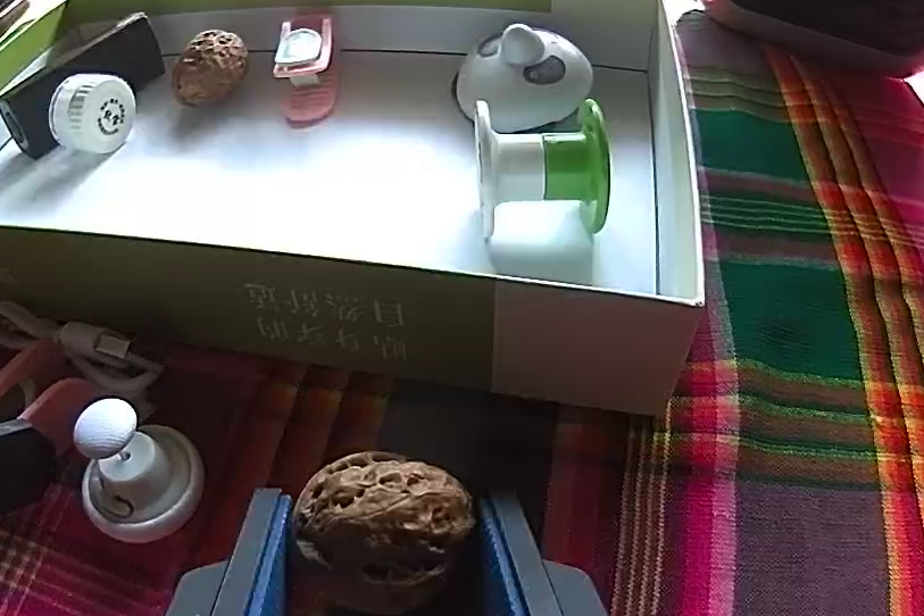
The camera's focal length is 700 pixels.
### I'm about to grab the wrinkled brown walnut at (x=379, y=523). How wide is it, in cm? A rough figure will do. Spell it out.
three centimetres

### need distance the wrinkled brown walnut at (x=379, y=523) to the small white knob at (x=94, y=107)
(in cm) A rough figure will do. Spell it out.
eighteen centimetres

